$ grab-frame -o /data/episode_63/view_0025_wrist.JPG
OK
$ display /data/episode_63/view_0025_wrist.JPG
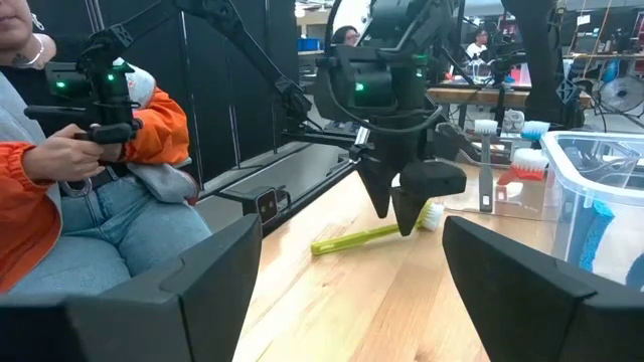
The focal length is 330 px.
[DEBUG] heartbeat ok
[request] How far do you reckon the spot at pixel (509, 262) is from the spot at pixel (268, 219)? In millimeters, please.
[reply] 436 mm
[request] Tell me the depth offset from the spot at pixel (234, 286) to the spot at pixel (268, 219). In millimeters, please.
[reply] 406 mm
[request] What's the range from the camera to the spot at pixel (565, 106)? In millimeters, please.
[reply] 597 mm
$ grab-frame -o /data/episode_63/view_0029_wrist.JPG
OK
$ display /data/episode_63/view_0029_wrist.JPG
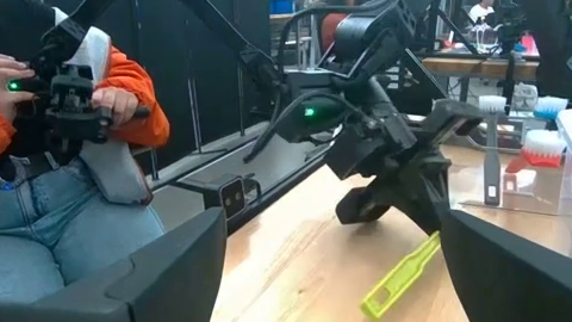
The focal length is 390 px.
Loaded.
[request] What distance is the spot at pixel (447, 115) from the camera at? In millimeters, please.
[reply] 364 mm
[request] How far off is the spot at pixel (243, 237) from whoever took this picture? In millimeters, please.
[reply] 458 mm
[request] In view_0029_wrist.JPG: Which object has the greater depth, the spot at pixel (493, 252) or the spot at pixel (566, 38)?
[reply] the spot at pixel (566, 38)
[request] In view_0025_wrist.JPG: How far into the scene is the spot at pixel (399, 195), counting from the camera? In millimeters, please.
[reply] 379 mm
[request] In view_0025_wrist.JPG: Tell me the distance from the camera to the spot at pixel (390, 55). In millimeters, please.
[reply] 322 mm
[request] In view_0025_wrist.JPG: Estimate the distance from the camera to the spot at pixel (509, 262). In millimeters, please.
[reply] 73 mm
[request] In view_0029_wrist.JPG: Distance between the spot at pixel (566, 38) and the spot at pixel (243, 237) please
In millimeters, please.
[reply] 572 mm
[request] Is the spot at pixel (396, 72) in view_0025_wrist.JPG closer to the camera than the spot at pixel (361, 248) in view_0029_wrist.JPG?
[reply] yes
